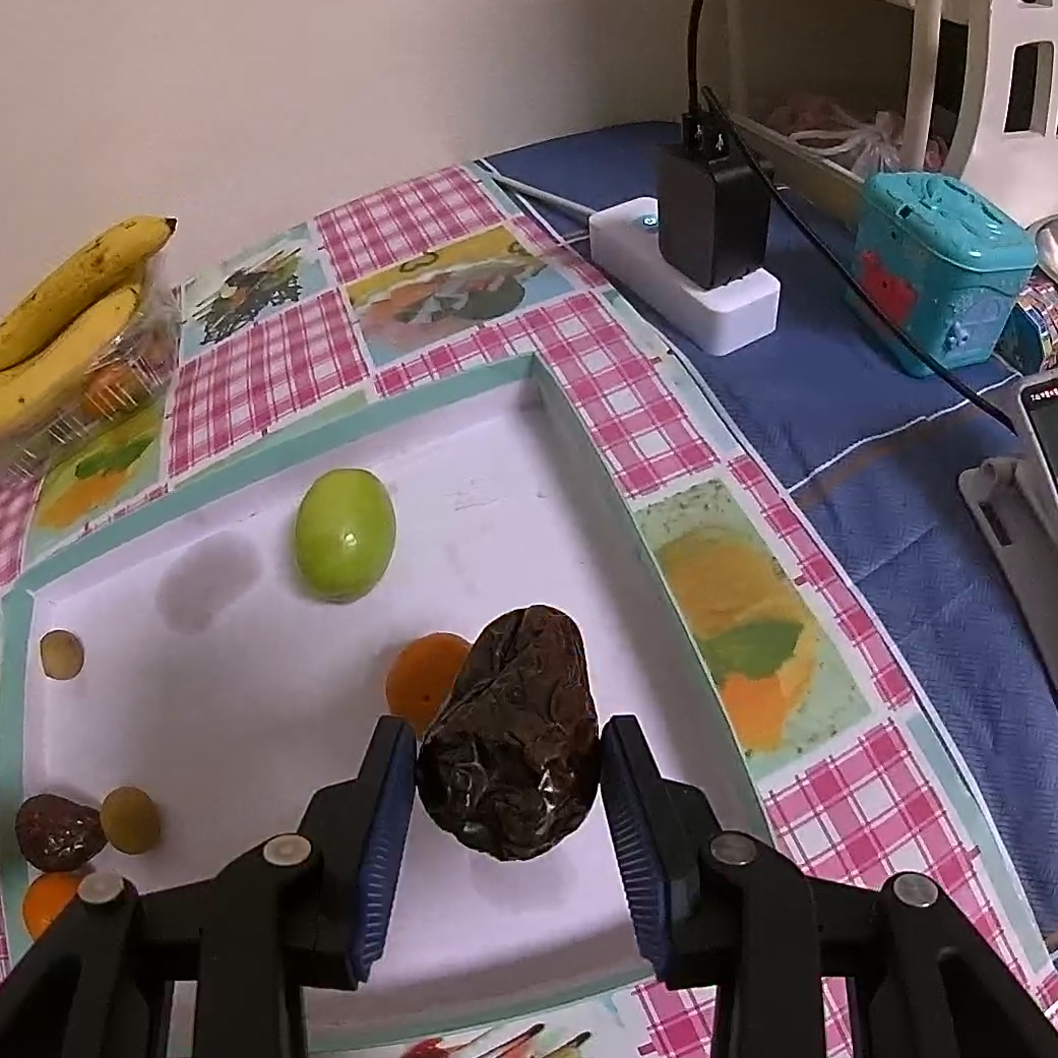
After turning this image 90 degrees to the right, is the green fruit @ 343,519 in the bottom or top half?
a) top b) bottom
=> a)
If the image is split into two equal columns numbered 0 and 1 from the right, which holds the green fruit @ 343,519, column 1 or column 0?
a) column 0 b) column 1
=> b)
